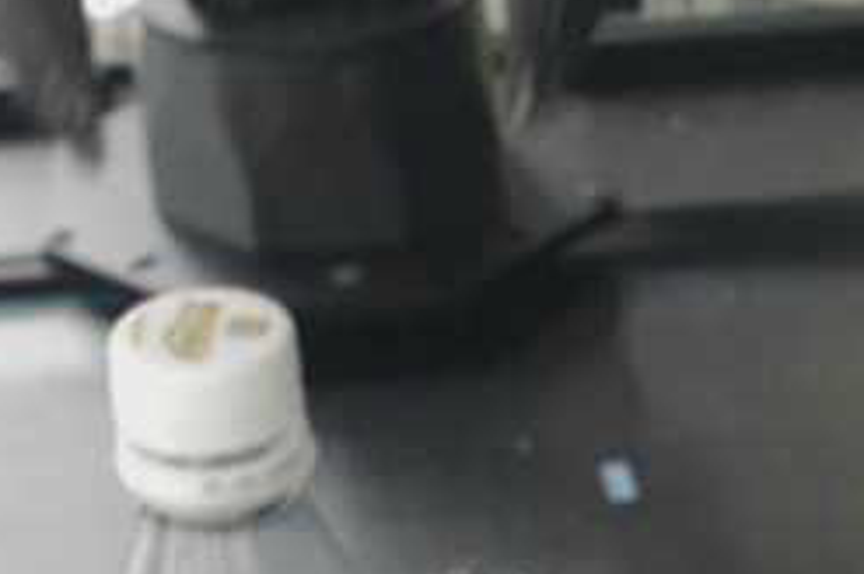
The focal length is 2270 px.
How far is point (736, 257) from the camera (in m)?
0.848
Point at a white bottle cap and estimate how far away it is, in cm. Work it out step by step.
Position in the image: (208, 372)
Endpoints: (201, 288), (220, 522)
Span in pixels = √((220 − 201)² + (522 − 288)²) = 235 px
Physical span ≈ 3.8 cm
Distance from the camera = focal length × physical span ÷ span in pixels = 2270 × 3.8 ÷ 235 = 36.7 cm
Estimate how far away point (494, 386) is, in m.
0.774
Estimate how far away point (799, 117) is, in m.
0.956
